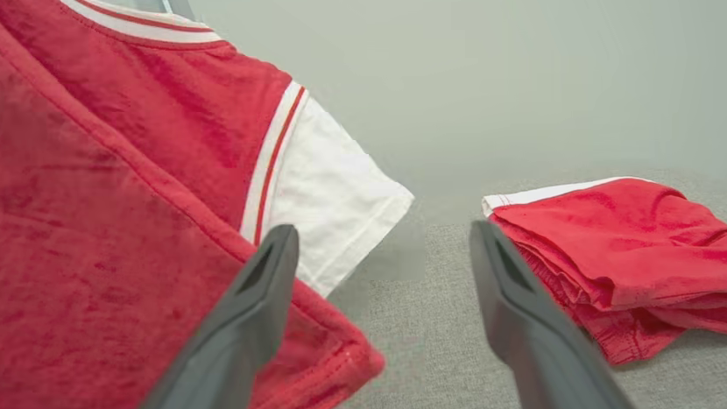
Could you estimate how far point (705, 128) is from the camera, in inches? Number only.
29.8
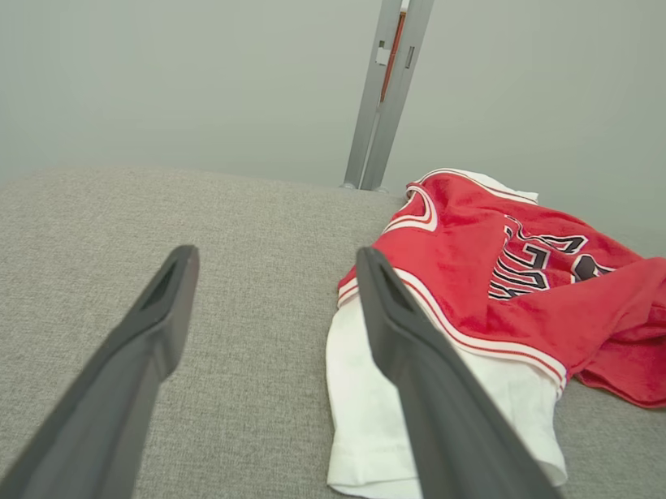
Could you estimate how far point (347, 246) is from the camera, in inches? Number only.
13.9
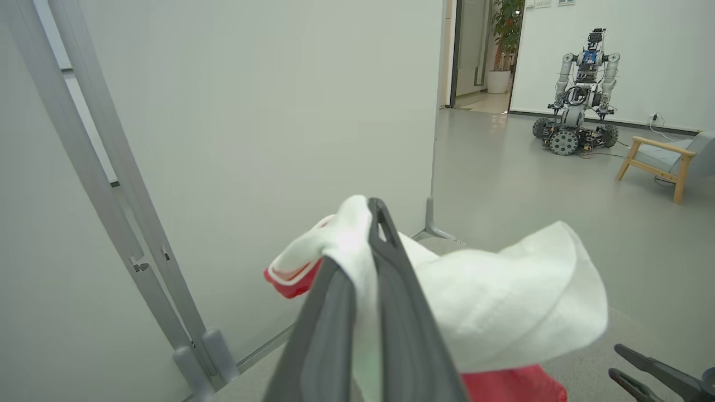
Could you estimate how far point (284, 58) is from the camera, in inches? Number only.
23.7
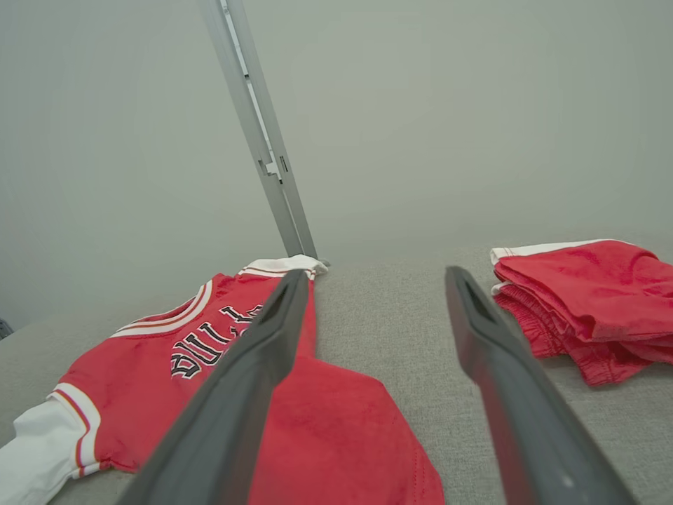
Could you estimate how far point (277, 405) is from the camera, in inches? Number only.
10.1
